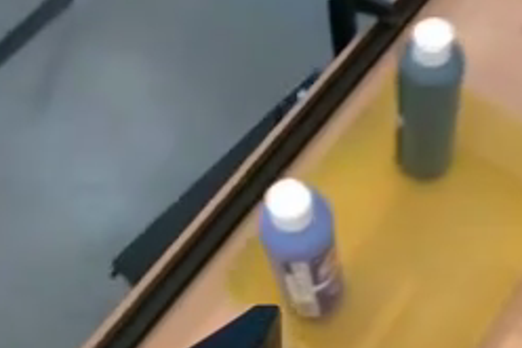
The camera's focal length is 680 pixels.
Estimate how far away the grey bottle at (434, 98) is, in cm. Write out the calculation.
True span ≈ 4.7 cm
Opposite edges: (399, 96), (460, 101)
Apparent span = sqrt((460 - 399)^2 + (101 - 96)^2) = 61 px
Depth = focal length * true span / apparent span = 680 * 4.7 / 61 = 52.4 cm
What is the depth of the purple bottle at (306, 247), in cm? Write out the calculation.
True span ≈ 4.3 cm
Opposite edges: (267, 252), (334, 245)
Apparent span = sqrt((334 - 267)^2 + (252 - 245)^2) = 67 px
Depth = focal length * true span / apparent span = 680 * 4.3 / 67 = 43.6 cm
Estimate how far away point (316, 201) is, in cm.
43.3
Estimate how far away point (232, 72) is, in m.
1.776
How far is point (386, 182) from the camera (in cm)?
61.0
